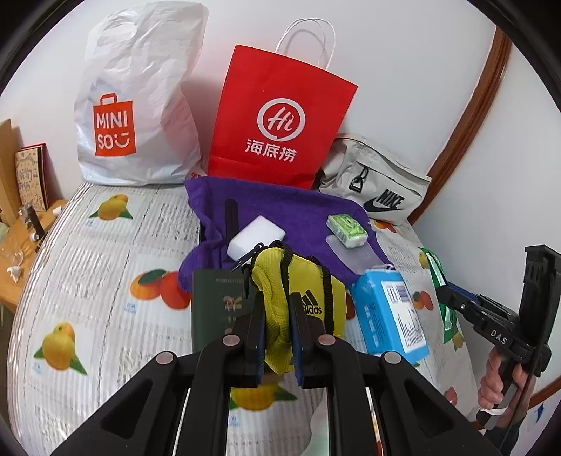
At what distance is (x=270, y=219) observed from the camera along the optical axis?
1.273ft

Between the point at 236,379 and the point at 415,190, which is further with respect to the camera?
the point at 415,190

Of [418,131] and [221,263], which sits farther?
[418,131]

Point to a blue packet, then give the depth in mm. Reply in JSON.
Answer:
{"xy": [389, 312], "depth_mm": 262}

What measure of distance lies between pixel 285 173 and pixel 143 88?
0.313 meters

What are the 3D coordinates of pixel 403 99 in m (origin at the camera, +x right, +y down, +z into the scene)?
(0.347, -0.397, 0.416)

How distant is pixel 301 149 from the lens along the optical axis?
0.387 m

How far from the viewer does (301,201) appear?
1.435 ft

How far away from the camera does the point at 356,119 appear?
46.6 cm

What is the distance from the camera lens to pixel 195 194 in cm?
32.3

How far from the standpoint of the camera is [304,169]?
42.3cm

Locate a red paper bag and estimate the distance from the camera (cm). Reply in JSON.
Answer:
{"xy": [280, 116], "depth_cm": 33.2}

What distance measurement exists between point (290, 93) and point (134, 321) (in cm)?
40.7

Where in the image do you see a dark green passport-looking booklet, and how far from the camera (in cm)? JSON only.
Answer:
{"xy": [217, 301], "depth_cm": 19.5}

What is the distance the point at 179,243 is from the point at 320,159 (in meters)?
0.311

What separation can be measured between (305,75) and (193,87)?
0.787ft

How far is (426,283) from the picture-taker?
438mm

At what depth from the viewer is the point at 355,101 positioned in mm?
427

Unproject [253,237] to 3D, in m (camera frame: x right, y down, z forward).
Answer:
(-0.032, -0.008, 0.298)

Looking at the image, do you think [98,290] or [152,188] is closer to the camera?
[98,290]

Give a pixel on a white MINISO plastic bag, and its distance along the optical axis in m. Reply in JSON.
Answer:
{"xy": [140, 105], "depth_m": 0.204}
